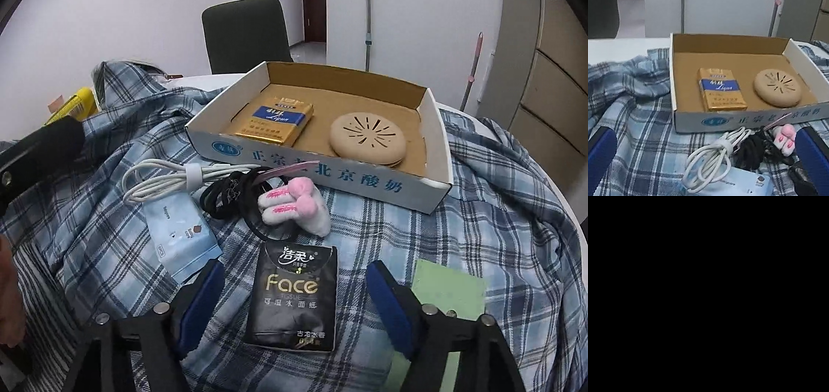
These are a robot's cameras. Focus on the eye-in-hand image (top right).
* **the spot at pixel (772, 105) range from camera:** 314 mm
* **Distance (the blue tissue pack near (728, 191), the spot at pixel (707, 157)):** 40 mm
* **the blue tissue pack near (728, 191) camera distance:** 183 mm
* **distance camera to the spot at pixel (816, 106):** 272 mm
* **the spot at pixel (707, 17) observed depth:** 1386 mm
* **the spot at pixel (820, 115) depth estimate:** 292 mm
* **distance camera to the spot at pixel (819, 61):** 409 mm
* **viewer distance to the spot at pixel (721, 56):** 395 mm
